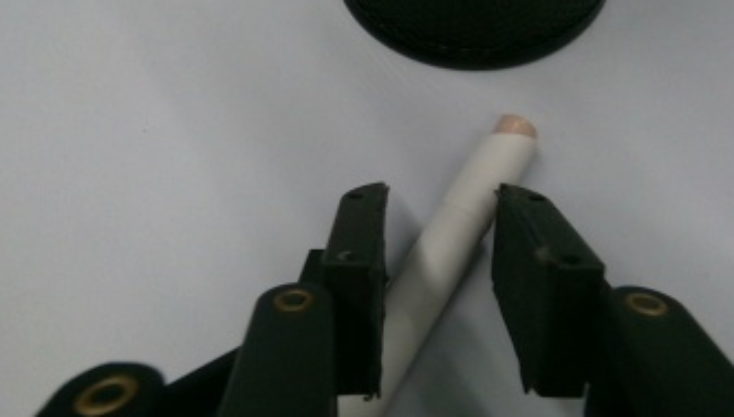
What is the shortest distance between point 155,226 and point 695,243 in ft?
0.431

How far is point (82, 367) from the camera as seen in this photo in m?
0.113

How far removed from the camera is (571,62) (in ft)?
0.418

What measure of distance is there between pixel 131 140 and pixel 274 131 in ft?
0.127

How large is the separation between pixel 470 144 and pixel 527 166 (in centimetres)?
1.6

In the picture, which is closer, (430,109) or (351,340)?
(351,340)

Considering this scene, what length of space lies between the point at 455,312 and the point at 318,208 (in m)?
0.041

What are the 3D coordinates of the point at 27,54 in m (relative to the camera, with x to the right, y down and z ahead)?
(-0.099, -0.045, 0.143)

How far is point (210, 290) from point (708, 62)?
144 mm

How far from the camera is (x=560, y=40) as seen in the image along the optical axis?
128mm

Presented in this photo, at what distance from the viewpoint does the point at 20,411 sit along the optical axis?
111 millimetres

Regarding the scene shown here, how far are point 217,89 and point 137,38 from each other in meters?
0.032

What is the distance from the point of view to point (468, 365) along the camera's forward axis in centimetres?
10.6

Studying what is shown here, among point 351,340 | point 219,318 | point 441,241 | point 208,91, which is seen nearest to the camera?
point 351,340

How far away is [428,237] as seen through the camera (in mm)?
94

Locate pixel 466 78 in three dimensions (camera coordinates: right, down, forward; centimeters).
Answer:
(2.7, -3.6, 12.9)

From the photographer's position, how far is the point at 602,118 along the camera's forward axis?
4.79 inches

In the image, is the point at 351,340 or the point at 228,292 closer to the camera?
the point at 351,340

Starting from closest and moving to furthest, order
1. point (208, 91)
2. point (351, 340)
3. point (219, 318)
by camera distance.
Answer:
1. point (351, 340)
2. point (219, 318)
3. point (208, 91)

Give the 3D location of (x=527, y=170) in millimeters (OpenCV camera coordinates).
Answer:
(40, -9, 117)

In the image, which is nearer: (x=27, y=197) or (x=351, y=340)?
(x=351, y=340)

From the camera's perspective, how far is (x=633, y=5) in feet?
0.432

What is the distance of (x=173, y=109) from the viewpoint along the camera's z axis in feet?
0.436
